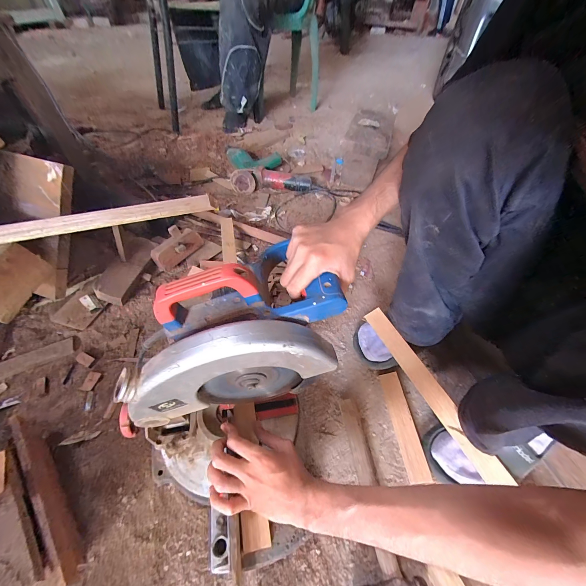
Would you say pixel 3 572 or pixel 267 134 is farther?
pixel 267 134

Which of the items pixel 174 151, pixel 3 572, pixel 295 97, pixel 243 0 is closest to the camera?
pixel 3 572

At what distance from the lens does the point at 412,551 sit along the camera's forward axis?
0.271 metres

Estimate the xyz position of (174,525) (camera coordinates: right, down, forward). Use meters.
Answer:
(-0.170, 0.334, 0.388)

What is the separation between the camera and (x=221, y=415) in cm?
44.7

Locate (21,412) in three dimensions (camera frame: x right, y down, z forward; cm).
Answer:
(-48.4, 21.1, 47.6)

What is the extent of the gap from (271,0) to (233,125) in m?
0.491

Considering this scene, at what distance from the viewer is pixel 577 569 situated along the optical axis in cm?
19.5

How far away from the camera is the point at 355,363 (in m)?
0.568

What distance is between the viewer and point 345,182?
3.360 feet

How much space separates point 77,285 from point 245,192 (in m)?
0.579

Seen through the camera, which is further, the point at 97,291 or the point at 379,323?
the point at 97,291

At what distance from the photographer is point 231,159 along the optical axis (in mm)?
1016

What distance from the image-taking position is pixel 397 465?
1.479 feet

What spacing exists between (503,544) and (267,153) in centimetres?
131.3

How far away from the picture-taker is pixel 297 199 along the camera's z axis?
0.937m

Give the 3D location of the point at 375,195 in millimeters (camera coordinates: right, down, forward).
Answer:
(112, -132, 354)

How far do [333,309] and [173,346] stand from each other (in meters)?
0.185

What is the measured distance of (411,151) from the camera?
11.27 inches

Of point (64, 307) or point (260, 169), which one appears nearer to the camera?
point (64, 307)

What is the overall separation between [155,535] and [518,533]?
0.434 m

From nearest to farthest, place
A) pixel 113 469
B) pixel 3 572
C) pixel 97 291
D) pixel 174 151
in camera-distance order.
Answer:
pixel 3 572, pixel 113 469, pixel 97 291, pixel 174 151

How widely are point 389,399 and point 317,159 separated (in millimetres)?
991
